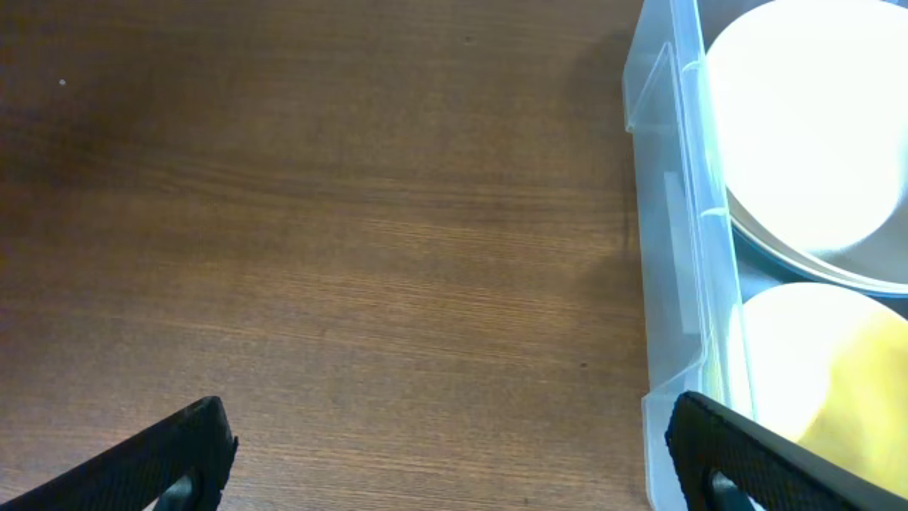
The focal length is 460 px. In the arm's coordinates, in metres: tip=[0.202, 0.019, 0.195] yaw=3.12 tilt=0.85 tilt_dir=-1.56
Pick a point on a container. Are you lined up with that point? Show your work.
Container: pixel (691, 276)
Going straight down, the gripper lands at: (461, 440)
Offset right in the picture: about 0.104 m
Offset up in the picture: about 0.067 m
Picture right, in the arm's axes = (cos(yaw), sin(yaw)) = (cos(3.12), sin(3.12)) = (-1.000, 0.022)
Picture up, in the arm's axes = (-sin(yaw), cos(yaw)) = (-0.022, -1.000)
Move = offset right * picture right + offset up * picture up = 0.104 * (-1.000, 0.022) + 0.067 * (-0.022, -1.000) = (-0.105, -0.065) m
Goal = tip + move = (0.202, 0.019) + (-0.105, -0.065) = (0.097, -0.046) m
Length of the move = sqrt((-0.105)^2 + (-0.065)^2) = 0.123 m
Lined up (within 0.02 m)? 0.123 >= 0.02, so no
